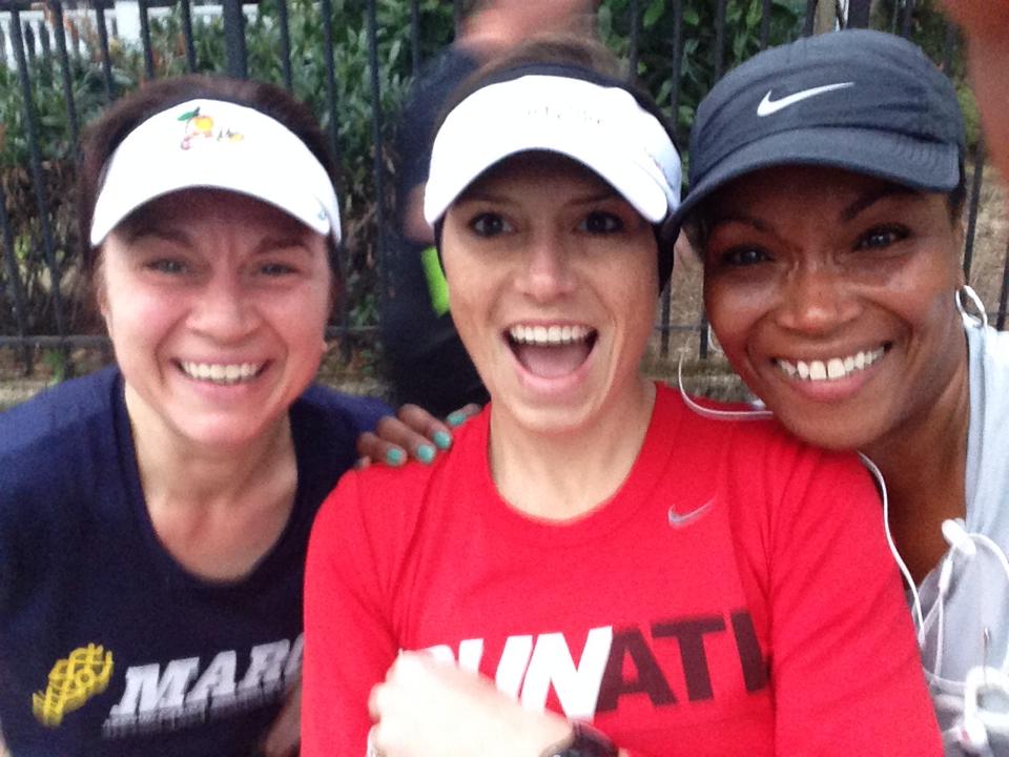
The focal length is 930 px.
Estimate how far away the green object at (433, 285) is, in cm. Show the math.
Endpoints: (427, 246), (444, 315)
Physical span ~ 5.9 cm
Span in pixels = sqrt((444 - 427)**2 + (315 - 246)**2) = 71 px
Depth = focal length * physical span / span in pixels = 930 * 5.9 / 71 = 77.3 cm
